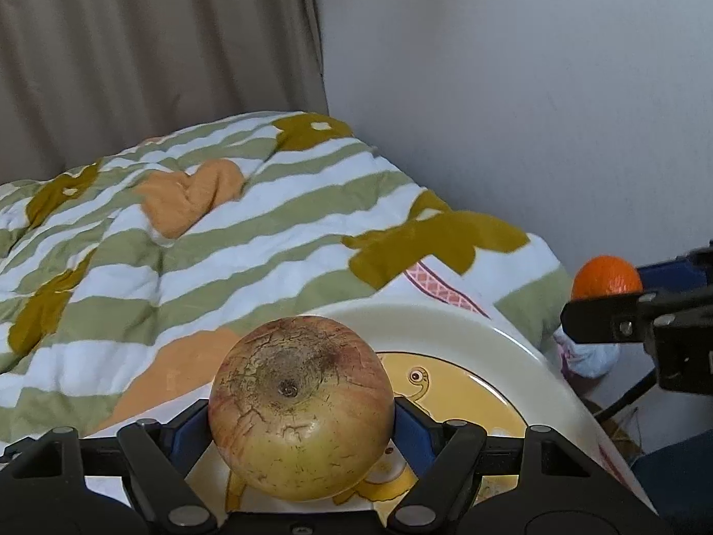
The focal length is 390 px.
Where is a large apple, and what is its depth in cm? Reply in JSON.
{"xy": [301, 401], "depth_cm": 12.0}
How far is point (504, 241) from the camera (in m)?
0.401
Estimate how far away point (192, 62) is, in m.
0.952
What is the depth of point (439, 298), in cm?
25.7
